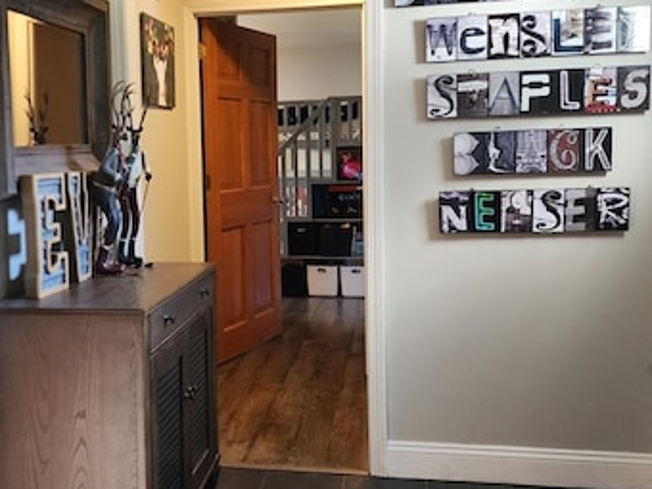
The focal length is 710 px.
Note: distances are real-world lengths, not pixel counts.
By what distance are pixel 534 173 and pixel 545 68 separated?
38cm

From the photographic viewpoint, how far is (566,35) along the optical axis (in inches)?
102

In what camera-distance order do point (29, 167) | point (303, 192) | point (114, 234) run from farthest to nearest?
point (303, 192) > point (114, 234) > point (29, 167)

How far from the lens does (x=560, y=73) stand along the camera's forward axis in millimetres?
2601

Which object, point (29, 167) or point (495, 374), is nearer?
point (29, 167)

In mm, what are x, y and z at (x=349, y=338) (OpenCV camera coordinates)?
(148, 627, 4875)

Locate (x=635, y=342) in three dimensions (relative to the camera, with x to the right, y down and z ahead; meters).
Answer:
(1.12, 0.35, 2.75)

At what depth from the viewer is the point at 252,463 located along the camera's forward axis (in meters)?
2.97

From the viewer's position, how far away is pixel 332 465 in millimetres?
2957

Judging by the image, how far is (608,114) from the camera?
262 cm

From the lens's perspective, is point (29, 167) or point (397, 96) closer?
point (29, 167)

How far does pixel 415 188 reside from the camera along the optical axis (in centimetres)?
273

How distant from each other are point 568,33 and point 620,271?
0.88m

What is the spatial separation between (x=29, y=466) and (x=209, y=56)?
280 cm

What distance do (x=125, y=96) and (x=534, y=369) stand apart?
1.91 meters

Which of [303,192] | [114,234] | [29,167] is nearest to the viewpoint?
[29,167]

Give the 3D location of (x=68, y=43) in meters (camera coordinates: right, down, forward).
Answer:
(-0.90, -0.71, 2.38)

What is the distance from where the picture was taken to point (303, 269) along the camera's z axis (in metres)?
6.34

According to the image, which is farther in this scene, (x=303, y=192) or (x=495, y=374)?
(x=303, y=192)

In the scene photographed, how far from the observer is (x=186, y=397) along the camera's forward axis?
2.34 m

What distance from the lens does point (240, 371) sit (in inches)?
163

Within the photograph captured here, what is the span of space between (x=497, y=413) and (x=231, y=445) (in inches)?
44.6

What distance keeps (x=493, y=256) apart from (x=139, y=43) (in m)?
1.73
